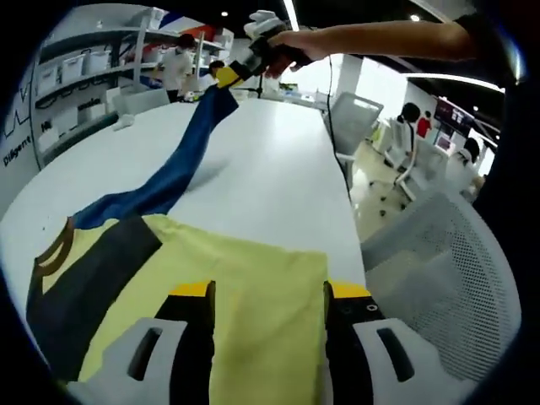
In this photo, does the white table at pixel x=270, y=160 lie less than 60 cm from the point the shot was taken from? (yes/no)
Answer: Yes.
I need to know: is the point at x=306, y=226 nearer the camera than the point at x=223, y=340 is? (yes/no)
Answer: No.
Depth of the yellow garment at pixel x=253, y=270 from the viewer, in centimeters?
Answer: It's 19.7 cm away.
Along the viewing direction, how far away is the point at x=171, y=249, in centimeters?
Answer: About 19.5 cm.
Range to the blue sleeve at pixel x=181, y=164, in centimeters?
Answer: The blue sleeve at pixel x=181, y=164 sits about 26.5 cm away.
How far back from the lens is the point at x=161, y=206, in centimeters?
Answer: The depth is 24.7 cm.
